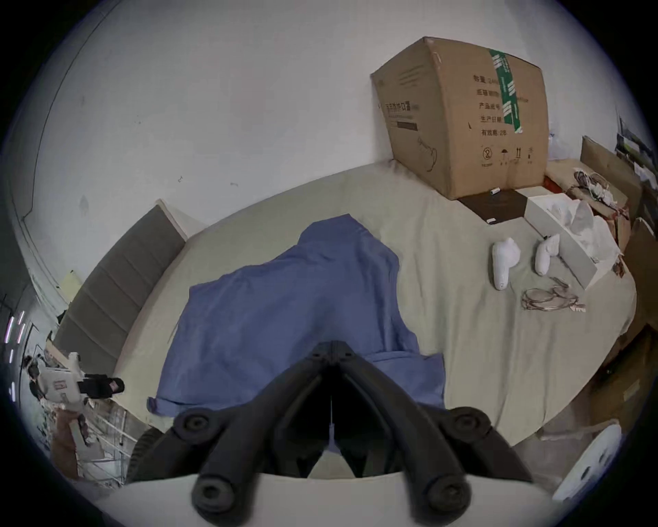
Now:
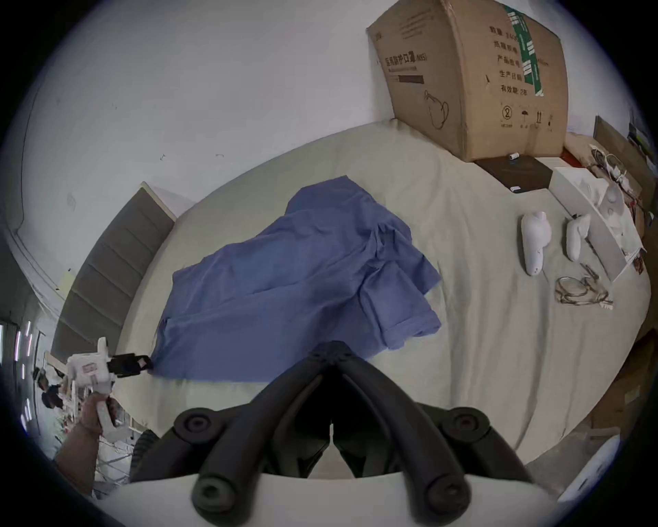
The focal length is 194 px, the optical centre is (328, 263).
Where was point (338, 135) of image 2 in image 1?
[342, 175]
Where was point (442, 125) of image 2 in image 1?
[431, 168]
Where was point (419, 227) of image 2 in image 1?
[406, 256]
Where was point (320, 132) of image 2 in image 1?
[326, 171]
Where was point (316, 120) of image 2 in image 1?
[323, 160]
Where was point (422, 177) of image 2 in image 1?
[411, 216]
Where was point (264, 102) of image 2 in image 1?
[277, 140]
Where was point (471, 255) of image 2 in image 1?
[447, 276]
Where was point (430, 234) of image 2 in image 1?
[415, 262]
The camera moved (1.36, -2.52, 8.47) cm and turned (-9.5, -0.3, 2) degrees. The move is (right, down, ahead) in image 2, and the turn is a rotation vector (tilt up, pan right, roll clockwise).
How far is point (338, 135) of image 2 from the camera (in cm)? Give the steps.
Match in image 1: (342, 175)
Lens distortion: too large to triangulate
Estimated depth ≈ 77.8 cm
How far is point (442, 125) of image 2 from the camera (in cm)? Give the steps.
Match in image 1: (431, 168)
Lens distortion: too large to triangulate
Estimated depth ≈ 41.1 cm
